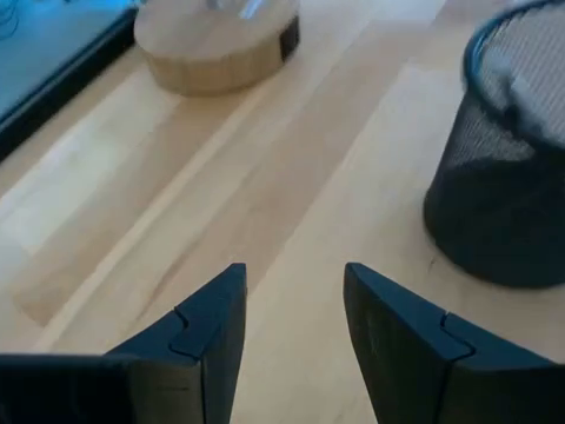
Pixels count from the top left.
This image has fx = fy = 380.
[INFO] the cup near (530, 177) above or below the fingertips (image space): Above.
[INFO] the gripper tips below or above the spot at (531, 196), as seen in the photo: Below.
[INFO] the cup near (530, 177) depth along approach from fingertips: 4.0 cm.
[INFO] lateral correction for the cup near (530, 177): Right.
